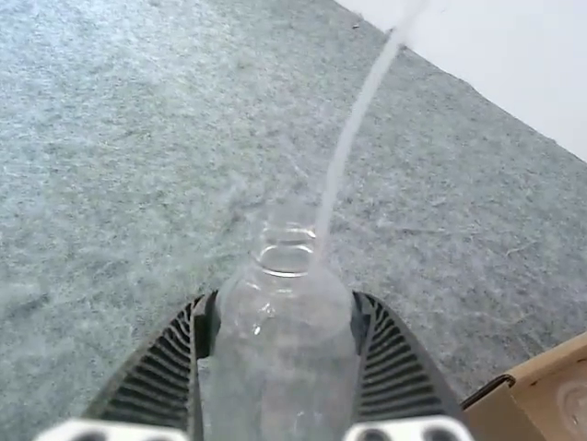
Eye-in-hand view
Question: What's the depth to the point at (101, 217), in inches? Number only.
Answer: 10.0

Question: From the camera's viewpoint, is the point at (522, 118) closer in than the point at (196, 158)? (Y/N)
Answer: N

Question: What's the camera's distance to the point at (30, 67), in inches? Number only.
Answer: 13.2

